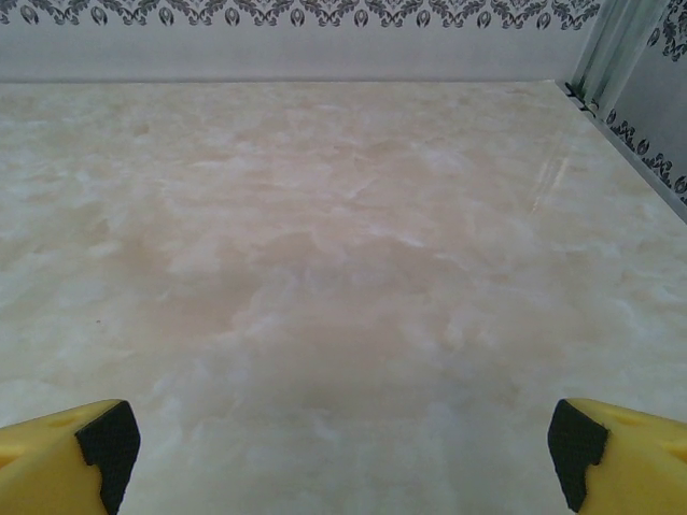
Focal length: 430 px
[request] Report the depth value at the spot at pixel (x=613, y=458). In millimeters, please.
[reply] 73 mm
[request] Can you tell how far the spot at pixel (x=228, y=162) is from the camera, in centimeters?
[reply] 30.0 cm
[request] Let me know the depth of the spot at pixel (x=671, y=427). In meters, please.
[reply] 0.074 m
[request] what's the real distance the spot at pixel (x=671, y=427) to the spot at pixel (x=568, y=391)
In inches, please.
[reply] 4.9 in
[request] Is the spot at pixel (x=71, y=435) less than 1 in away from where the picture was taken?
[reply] no
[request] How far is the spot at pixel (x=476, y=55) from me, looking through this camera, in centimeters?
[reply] 42.8 cm
